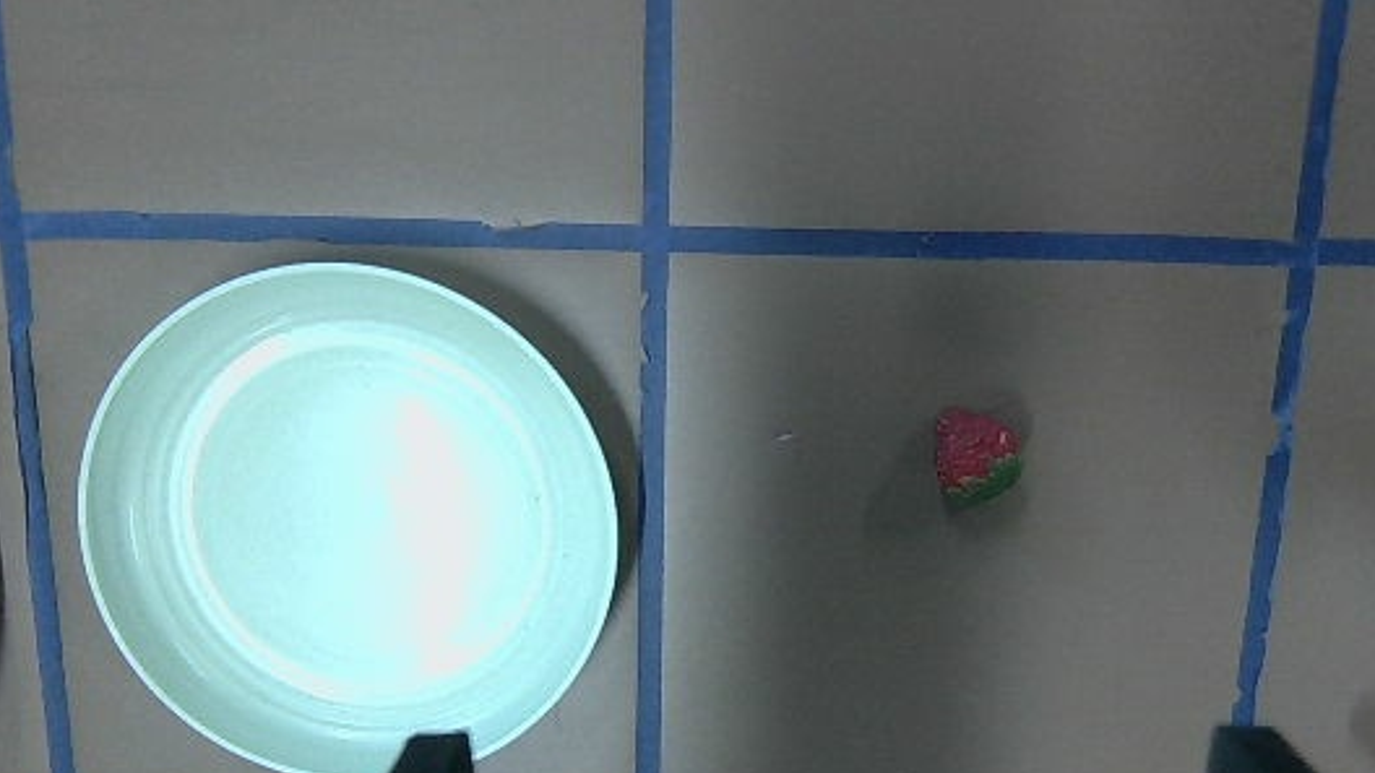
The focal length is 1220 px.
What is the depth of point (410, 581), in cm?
47.1
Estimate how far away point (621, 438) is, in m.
0.46
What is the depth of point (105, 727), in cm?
48.9
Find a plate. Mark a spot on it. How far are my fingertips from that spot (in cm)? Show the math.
Where the fingertips would meet: at (838, 767), depth ≈ 15.9 cm
Plate: at (350, 521), depth ≈ 46.6 cm
Ahead = object depth − fingertip depth = 46.6 − 15.9 = 30.7 cm
Right of the fingertips ≈ -16.5 cm
Down from the fingertips ≈ -1.9 cm
Straight-line distance = √(ahead² + right² + down²) = √(30.7² + (-16.5)² + (-1.9)²) = 34.9 cm
